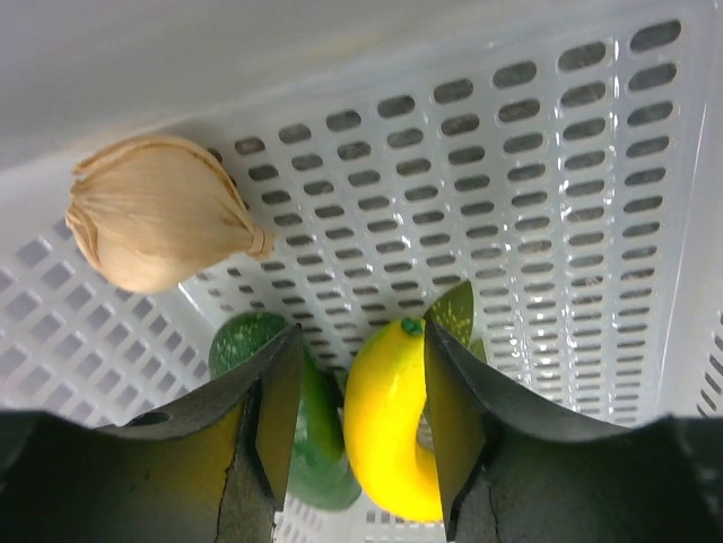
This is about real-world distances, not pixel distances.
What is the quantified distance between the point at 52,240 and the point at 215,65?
0.262ft

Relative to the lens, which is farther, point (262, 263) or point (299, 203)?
point (262, 263)

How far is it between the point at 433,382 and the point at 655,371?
4.57 inches

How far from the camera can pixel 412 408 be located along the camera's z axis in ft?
0.563

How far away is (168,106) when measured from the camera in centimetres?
12.8

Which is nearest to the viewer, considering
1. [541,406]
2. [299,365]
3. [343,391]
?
[541,406]

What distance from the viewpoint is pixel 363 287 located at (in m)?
0.169

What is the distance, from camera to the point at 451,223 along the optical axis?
5.66 inches

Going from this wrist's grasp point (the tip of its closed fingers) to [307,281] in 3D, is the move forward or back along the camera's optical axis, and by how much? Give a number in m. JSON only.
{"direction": "forward", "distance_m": 0.021}

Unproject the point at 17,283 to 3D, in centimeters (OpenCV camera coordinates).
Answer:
(-10.8, 0.3, 13.4)

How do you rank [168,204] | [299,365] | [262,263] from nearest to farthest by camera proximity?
[168,204] < [299,365] < [262,263]

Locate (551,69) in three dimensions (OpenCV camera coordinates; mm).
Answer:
(45, -50, 108)

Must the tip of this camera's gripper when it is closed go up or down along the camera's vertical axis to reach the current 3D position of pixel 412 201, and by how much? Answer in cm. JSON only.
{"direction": "up", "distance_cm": 4.1}

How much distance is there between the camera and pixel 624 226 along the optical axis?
0.136 meters

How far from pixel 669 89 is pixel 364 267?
102mm

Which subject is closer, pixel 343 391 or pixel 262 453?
pixel 262 453

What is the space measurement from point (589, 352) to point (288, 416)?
0.418ft

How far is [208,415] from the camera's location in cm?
7.2

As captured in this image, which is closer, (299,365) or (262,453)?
(262,453)

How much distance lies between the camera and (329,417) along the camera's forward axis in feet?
0.664

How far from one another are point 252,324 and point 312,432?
0.206 ft

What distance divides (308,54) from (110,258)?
7.4cm

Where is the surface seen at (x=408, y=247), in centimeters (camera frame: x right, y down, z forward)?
(1.4, -0.9, 15.3)

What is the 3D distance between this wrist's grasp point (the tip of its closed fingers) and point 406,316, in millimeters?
33

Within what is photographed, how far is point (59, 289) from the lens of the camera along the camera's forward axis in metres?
0.145

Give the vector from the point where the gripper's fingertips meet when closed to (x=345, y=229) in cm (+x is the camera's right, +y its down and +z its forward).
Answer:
(-0.6, -3.4, 0.1)

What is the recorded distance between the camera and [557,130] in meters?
0.118
